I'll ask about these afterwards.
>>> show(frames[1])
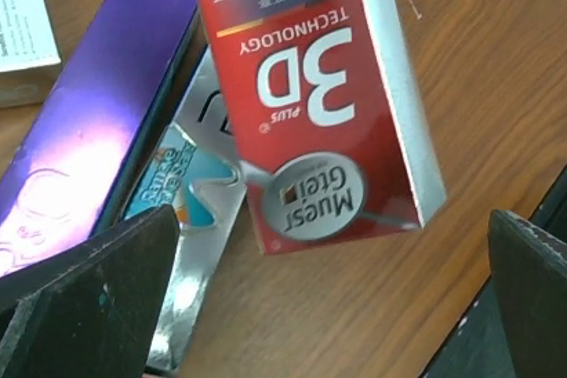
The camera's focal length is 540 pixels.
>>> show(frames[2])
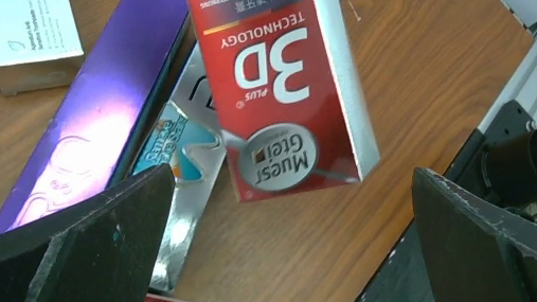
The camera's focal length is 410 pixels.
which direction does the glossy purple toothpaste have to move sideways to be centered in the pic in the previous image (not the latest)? right
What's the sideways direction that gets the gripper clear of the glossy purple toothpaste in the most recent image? right
